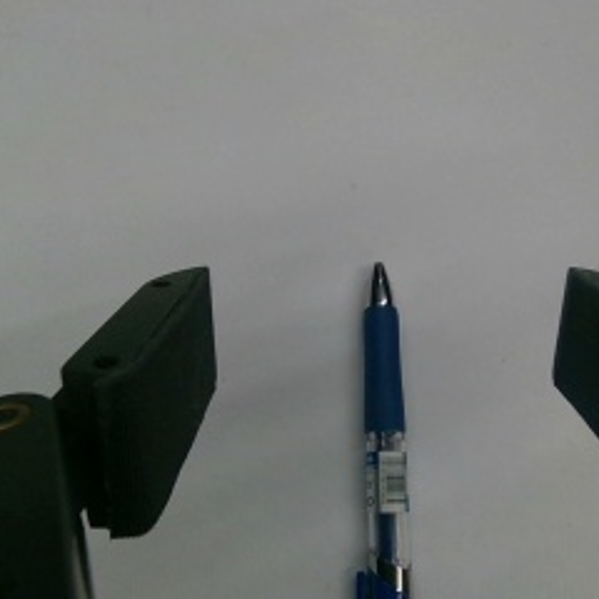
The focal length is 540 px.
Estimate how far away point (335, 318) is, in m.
0.176
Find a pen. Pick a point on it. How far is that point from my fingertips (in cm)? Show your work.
Where the fingertips would meet: at (400, 309), depth ≈ 11.2 cm
Pen: at (385, 575), depth ≈ 14.3 cm
Ahead = object depth - fingertip depth = 14.3 - 11.2 = 3.1 cm
Right of the fingertips ≈ -0.1 cm
Down from the fingertips ≈ 7.1 cm
Straight-line distance = sqrt(ahead^2 + right^2 + down^2) = sqrt(3.1^2 + (-0.1)^2 + 7.1^2) = 7.7 cm
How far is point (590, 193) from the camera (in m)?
0.215
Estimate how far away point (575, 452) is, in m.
0.175
